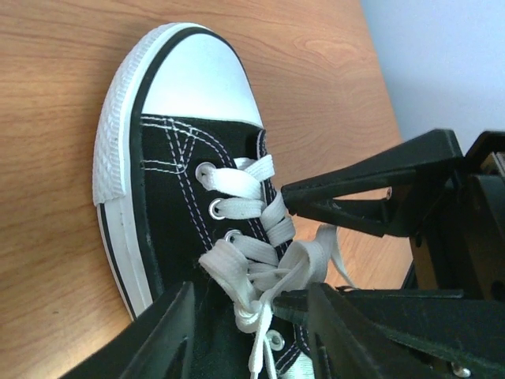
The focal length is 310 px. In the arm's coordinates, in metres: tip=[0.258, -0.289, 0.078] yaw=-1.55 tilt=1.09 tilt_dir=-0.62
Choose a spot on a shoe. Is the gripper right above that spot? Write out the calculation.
Shoe: at (192, 209)
Where the gripper would land: (136, 302)
Offset right in the image ≈ 0.002 m
Offset up in the image ≈ 0.037 m
Image right, in the arm's axes = (cos(yaw), sin(yaw)) = (cos(-1.55), sin(-1.55)) = (0.021, -1.000)
Image up, in the arm's axes = (-sin(yaw), cos(yaw)) = (1.000, 0.021)
Move = offset right × image right + offset up × image up = 0.002 × (0.021, -1.000) + 0.037 × (1.000, 0.021) = (0.037, -0.001) m
New position = tip + move = (0.258, -0.289) + (0.037, -0.001) = (0.295, -0.290) m
Distance to move = √(0.037² + (-0.001)²) = 0.037 m
Lined up (within 0.02 m)? 0.037 ≥ 0.02, so no
